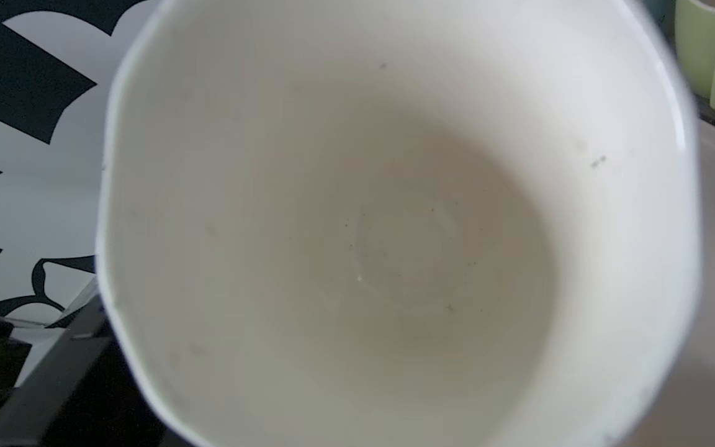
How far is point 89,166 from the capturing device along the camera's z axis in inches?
25.45

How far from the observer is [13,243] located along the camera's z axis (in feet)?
2.154

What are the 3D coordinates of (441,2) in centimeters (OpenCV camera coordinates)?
(1.1, -2.8, 5.6)

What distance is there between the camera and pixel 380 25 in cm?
5.9

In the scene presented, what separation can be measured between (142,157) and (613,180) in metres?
0.060

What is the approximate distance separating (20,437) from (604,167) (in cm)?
12.8

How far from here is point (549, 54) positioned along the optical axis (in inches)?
2.07

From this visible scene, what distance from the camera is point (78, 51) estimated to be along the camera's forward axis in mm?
569

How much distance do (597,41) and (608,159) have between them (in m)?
0.014

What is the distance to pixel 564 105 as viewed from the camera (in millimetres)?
54

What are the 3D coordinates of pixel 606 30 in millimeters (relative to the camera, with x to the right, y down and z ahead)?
(29, -21, 46)

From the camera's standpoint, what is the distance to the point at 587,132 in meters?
0.053

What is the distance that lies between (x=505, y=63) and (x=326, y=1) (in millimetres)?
25

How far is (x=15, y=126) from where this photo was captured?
1.910ft

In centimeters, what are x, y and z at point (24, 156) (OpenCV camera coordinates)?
(-41.7, -7.9, 60.4)

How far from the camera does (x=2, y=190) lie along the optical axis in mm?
615
